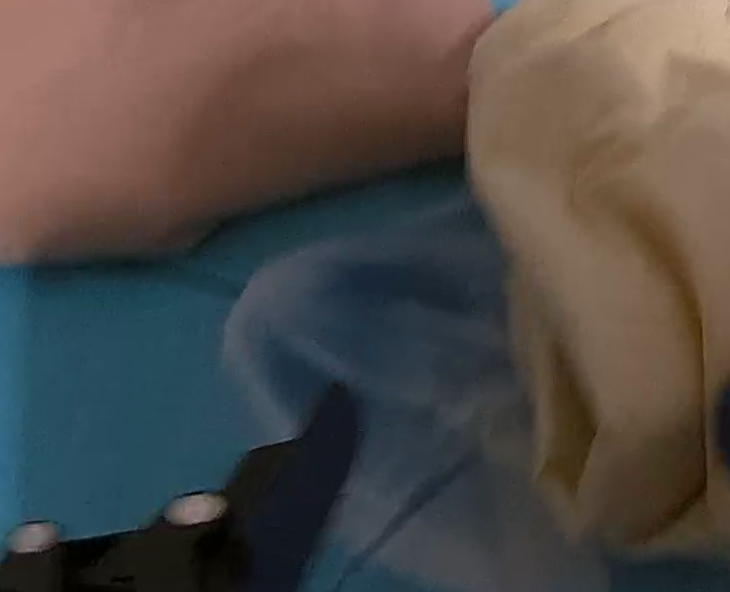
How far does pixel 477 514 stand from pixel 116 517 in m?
0.099

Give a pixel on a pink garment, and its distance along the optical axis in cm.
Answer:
(138,86), 20.0 cm

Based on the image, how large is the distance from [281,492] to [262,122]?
148mm

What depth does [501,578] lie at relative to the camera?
139 millimetres

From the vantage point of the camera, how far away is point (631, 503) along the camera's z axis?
4.70 inches

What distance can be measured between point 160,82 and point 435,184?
0.359 feet

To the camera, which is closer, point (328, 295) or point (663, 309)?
point (663, 309)

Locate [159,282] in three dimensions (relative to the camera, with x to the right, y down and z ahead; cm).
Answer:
(-7.0, -0.3, 19.9)

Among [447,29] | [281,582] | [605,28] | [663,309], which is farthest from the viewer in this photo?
[447,29]

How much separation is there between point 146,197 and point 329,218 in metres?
0.066

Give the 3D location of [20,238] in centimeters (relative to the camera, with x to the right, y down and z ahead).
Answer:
(-12.7, -1.6, 19.4)

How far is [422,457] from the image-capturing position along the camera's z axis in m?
0.161

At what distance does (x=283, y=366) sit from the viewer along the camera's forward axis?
0.590ft

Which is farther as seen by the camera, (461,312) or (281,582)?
(461,312)

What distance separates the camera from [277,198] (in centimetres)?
21.3

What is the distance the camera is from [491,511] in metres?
0.150

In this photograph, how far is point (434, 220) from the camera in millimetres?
211

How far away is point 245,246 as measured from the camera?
20.8cm
